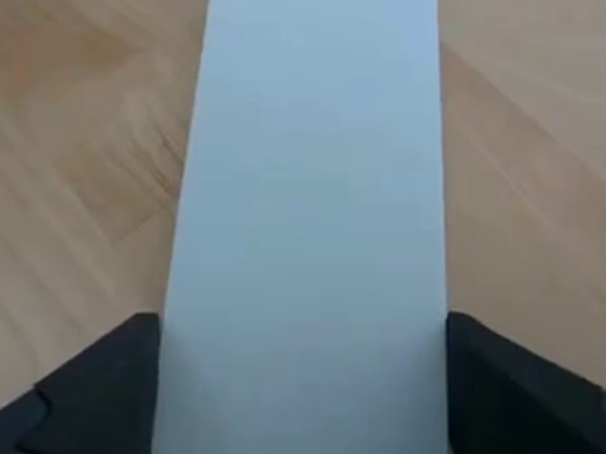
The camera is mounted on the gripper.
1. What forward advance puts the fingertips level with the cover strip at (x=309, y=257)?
0.6 centimetres
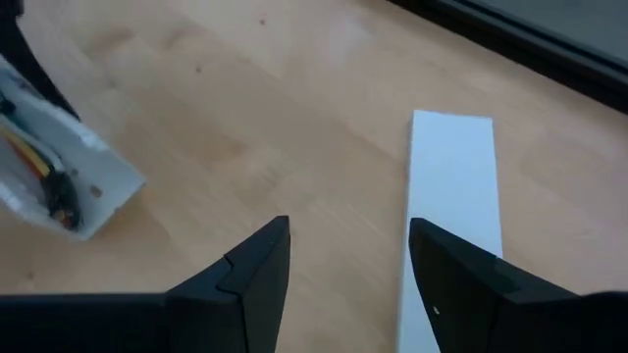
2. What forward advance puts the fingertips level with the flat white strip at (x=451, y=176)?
7.6 centimetres
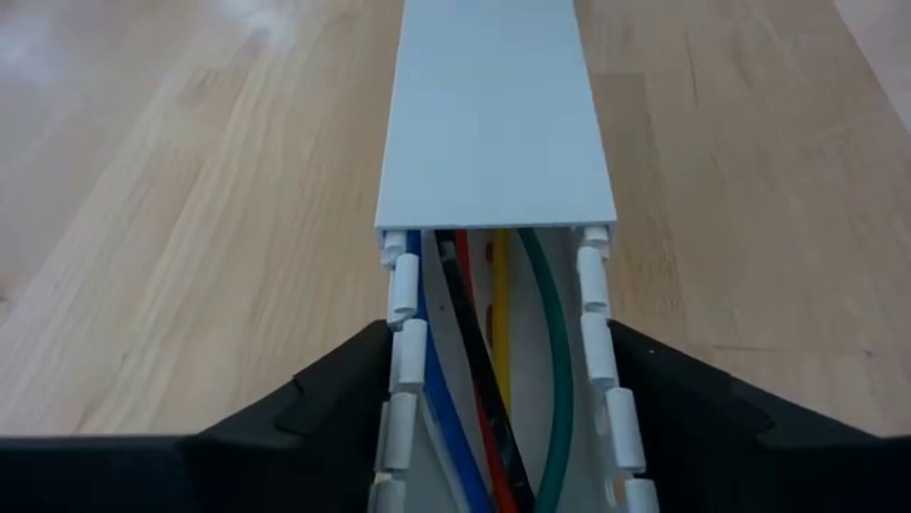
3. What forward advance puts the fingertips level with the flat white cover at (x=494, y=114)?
1.8 centimetres
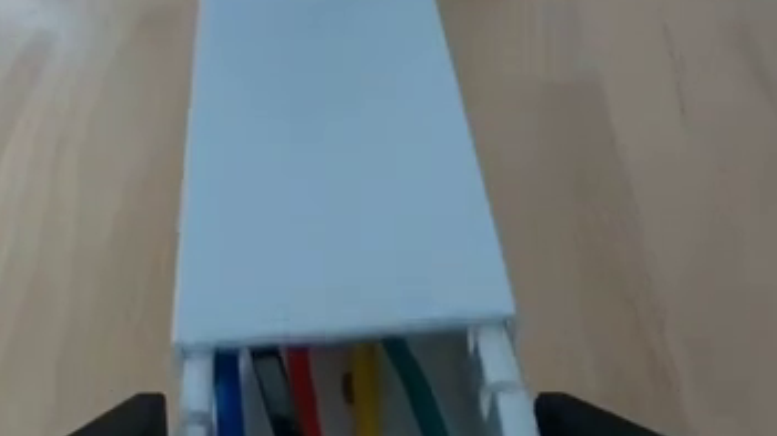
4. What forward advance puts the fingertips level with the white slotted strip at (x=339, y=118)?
3.4 centimetres
